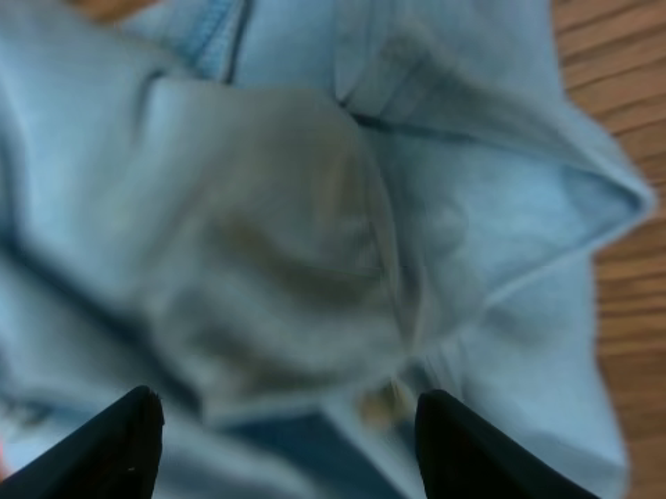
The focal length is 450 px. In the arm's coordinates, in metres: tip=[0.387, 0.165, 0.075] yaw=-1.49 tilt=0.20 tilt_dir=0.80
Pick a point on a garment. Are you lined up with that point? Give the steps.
Garment: pixel (261, 207)
Where the gripper would land: (314, 292)
Offset right in the image ≈ -0.019 m
Offset up in the image ≈ 0.031 m
Image right, in the arm's axes = (cos(yaw), sin(yaw)) = (cos(-1.49), sin(-1.49)) = (0.081, -0.997)
Image up, in the arm's axes = (-sin(yaw), cos(yaw)) = (0.997, 0.081)
Move = offset right × image right + offset up × image up = -0.019 × (0.081, -0.997) + 0.031 × (0.997, 0.081) = (0.029, 0.021) m
Target = tip + move = (0.387, 0.165) + (0.029, 0.021) = (0.416, 0.186) m
Length of the move = √(0.029² + 0.021²) = 0.036 m
Lined up (within 0.02 m)? 0.036 ≥ 0.02, so no
